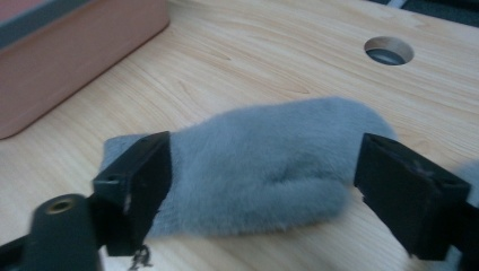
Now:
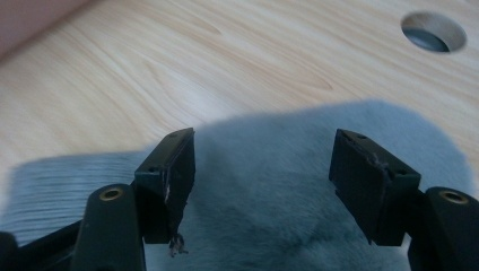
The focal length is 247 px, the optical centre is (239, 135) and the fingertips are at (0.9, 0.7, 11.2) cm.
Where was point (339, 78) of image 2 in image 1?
[315, 86]
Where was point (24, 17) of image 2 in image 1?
[103, 57]
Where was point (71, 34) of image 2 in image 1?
[129, 66]
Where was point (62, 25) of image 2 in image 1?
[123, 60]
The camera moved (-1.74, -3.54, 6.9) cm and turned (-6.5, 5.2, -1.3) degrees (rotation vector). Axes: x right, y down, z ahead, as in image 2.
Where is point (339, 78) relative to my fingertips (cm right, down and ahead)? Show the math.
Match in image 1: (315, 86)
Lens distortion: small
Corrected for the turn = (315, 86) rotated by (6.5, -5.2, 1.3) degrees = (294, 59)
Disparity in x = 294 - 339 = -45 px
Pixels from centre = 294 - 239 = 55 px
Depth = (focal length * move right - pixels from centre * move ahead) / disparity = (247 * (-1.74) - 55 * 6.9) / (-45) = (-429.78 - 379.5) / (-45) = -809.28 / (-45) = 18.0 cm
Right of the camera = (x - centre x) * depth / focal length = (339 - 239) * 18.0 / 247 = 7.3 cm
Down from the camera = (y - centre y) * depth / focal length = (78 - 135) * 18.0 / 247 = -4.2 cm
From the fingertips = (right, down, depth) - fingertips = (7.3, -4.2, 18.0) - (0.9, 0.7, 11.2) = (6.4, -4.9, 6.8) cm
Would closing now pinch that exact spot? no
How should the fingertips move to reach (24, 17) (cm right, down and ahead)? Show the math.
Match in image 1: (103, 57)
Lens distortion: small
Corrected for the turn = (103, 57) rotated by (6.5, -5.2, 1.3) degrees = (67, 15)
Disparity in x = 67 - 24 = 43 px
Pixels from centre = 67 - 239 = -172 px
Depth = (focal length * move right - pixels from centre * move ahead) / disparity = (247 * (-1.74) - (-172) * 6.9) / 43 = (-429.78 - (-1186.8)) / 43 = 757.02 / 43 = 17.6 cm
Right of the camera = (x - centre x) * depth / focal length = (24 - 239) * 17.6 / 247 = -15.3 cm
Down from the camera = (y - centre y) * depth / focal length = (17 - 135) * 17.6 / 247 = -8.4 cm
From the fingertips = (right, down, depth) - fingertips = (-15.3, -8.4, 17.6) - (0.9, 0.7, 11.2) = (-16.2, -9.1, 6.4) cm
Would closing now pinch that exact spot? no
